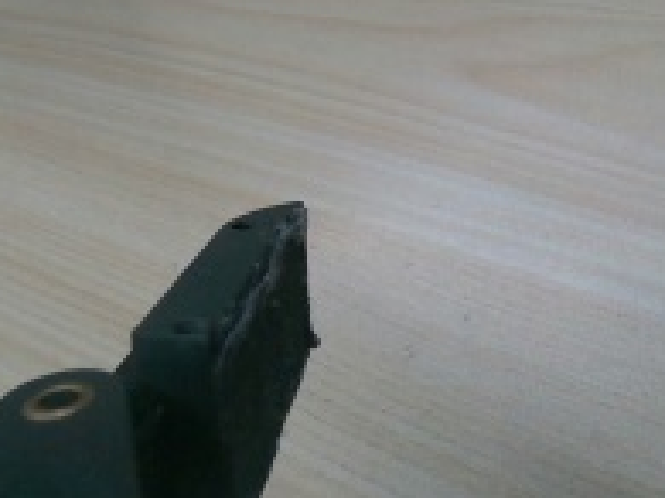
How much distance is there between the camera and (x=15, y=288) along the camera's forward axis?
0.620ft

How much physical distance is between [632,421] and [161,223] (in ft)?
0.39

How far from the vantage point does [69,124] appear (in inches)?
8.72

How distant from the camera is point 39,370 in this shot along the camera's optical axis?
0.565 feet

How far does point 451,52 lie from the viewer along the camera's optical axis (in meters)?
0.20

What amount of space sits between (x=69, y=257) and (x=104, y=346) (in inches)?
1.19

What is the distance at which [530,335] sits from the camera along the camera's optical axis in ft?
0.46

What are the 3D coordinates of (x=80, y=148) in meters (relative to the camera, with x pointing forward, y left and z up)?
(0.214, 0.067, 0.028)

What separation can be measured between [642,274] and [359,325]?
0.06 m

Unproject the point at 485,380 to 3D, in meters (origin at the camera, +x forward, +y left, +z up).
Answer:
(0.139, -0.029, -0.025)

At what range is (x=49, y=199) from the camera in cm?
20.4

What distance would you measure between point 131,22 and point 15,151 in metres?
0.06

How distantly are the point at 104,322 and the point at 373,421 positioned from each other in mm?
69

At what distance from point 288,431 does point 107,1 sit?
0.17 meters

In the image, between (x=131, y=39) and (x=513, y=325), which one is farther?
(x=131, y=39)

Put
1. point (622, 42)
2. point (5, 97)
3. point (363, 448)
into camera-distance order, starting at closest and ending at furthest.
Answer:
point (363, 448)
point (622, 42)
point (5, 97)

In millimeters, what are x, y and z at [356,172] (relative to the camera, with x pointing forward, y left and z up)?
(180, -6, 19)

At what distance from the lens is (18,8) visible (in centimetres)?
26.9

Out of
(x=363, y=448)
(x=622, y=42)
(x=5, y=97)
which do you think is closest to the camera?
(x=363, y=448)

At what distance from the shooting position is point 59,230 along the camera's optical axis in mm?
196

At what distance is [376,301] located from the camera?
157 mm

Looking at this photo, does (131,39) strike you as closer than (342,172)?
No
